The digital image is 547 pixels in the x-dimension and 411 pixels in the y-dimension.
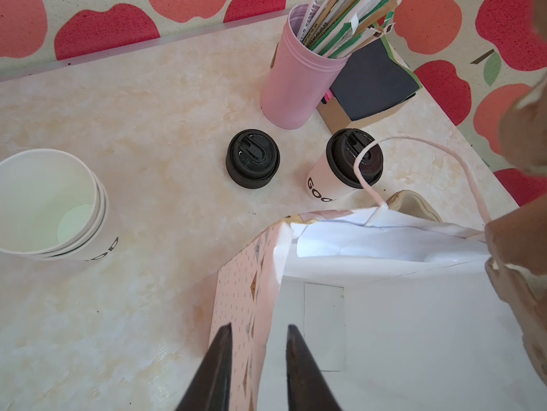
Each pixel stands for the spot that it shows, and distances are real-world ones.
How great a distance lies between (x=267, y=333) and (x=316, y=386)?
45 mm

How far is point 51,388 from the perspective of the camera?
264mm

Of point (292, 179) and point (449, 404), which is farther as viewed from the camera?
point (292, 179)

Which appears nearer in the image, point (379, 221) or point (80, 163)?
point (379, 221)

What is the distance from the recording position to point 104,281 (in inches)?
12.15

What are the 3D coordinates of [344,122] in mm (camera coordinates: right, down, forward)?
(136, -150, 472)

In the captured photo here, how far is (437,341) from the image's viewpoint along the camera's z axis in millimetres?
250

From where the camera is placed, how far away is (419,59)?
69.9 centimetres

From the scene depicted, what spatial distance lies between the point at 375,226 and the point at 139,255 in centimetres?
31.0

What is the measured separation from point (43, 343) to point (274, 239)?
0.332 meters

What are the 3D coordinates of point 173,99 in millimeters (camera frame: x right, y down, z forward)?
(-181, -179, 419)

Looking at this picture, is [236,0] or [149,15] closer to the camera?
[149,15]

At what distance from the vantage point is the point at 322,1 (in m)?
0.355

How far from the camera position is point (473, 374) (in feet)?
0.723

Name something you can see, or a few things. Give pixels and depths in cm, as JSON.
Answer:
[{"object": "takeout coffee", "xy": [344, 162], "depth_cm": 33.9}, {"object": "patterned paper bag", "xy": [385, 323], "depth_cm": 30.8}]

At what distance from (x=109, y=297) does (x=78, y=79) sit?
33.3 cm

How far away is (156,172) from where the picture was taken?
0.372 m

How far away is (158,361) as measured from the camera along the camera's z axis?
0.304 m
